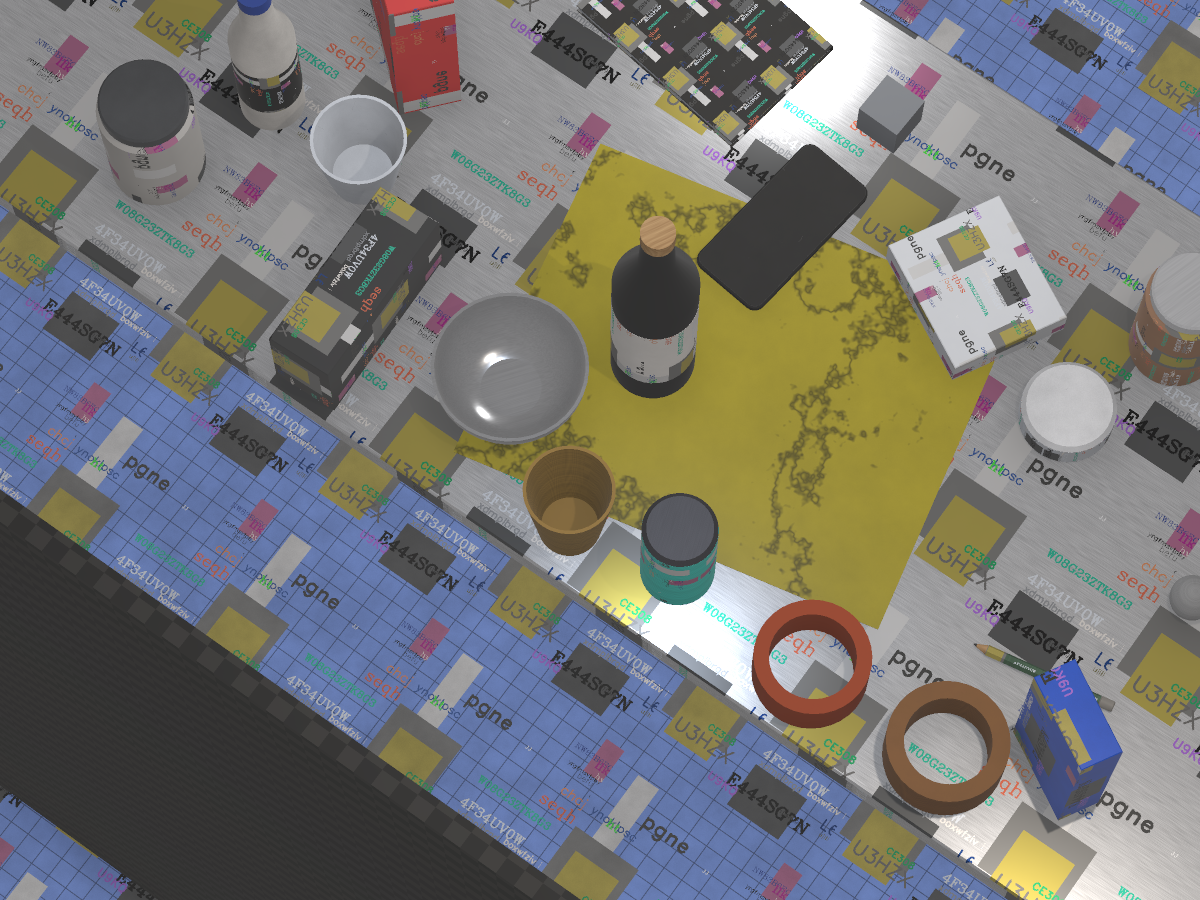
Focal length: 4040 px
Prompt: how about the spot at pixel (657, 572), is it farther than 6 feet from the camera
Write 1 for yes and 0 for no.
Response: 1

Prompt: I'd like the distance from the camera to the ball located at (1186, 597). (Unit: feet) Digits only.
Response: 11.5

Prompt: What's the distance to the block located at (890, 114) from the camera position, in feet? Digits only.
Response: 12.0

Prompt: How far off is the phone located at (782, 227) from whoever took this picture, in feet? Digits only.
Response: 12.0

Prompt: Is the spot at pixel (402, 492) more in the foreground than the spot at pixel (308, 227)? Write 1 for yes and 0 for no.
Response: 0

Prompt: How far does the camera sit from the spot at pixel (160, 178), in feet? Digits only.
Response: 11.8

